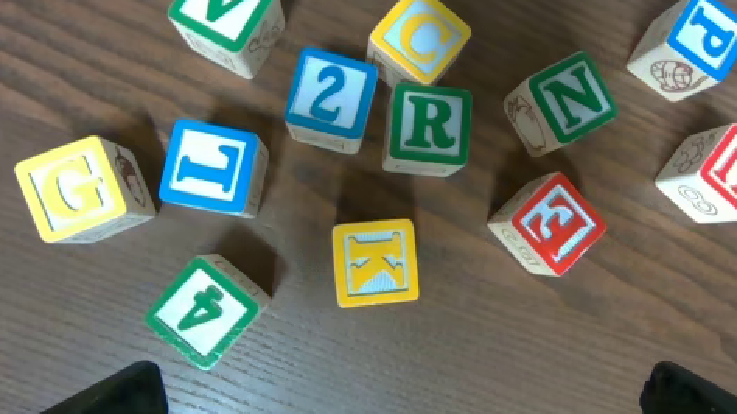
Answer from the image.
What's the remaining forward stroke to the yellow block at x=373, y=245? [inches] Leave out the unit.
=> 3.6
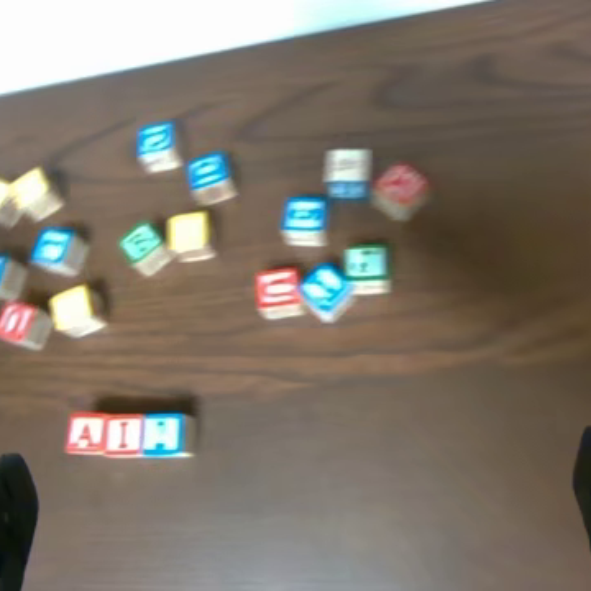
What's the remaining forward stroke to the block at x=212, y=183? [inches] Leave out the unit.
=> 15.1
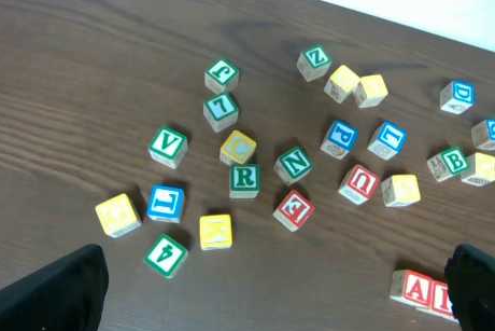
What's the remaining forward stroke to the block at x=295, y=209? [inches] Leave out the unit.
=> 8.8
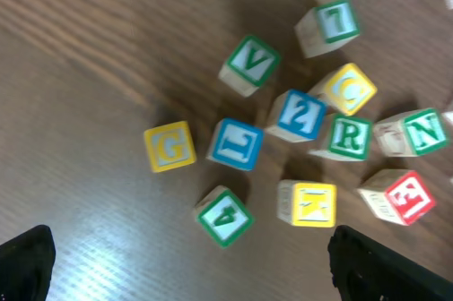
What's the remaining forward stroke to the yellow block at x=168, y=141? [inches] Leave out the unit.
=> 4.3
